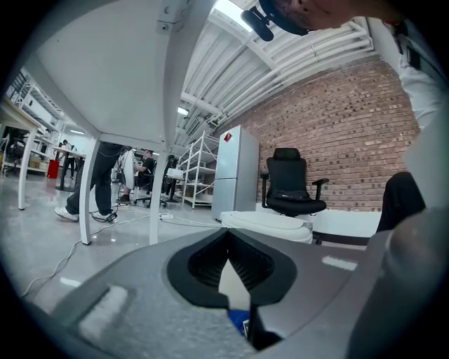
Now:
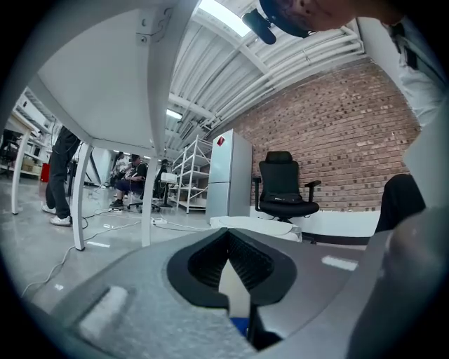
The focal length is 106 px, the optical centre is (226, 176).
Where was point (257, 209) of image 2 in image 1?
[264, 205]
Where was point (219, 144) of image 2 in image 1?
[226, 140]
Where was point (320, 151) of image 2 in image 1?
[328, 148]
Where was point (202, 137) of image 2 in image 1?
[208, 133]
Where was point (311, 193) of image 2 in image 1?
[318, 191]
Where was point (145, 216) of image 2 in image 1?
[154, 210]
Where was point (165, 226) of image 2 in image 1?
[172, 221]
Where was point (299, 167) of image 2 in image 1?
[307, 164]
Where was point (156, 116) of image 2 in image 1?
[169, 109]
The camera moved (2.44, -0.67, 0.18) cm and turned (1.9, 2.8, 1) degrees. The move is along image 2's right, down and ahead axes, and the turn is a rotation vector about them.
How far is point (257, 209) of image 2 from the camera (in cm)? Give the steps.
Match in image 1: (264, 205)
Lens distortion: small
Corrected for the turn = (264, 205) rotated by (-1.9, -2.8, -1) degrees = (259, 208)
Shift in x = 259 − 257 = 2 px, too small to triangulate
Depth ≈ 103.4 cm
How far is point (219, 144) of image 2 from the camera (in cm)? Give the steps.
Match in image 1: (226, 140)
Lens distortion: small
Corrected for the turn = (226, 140) rotated by (-1.9, -2.8, -1) degrees = (220, 144)
Shift in x = 220 − 219 = 1 px, too small to triangulate
Depth ≈ 171.5 cm
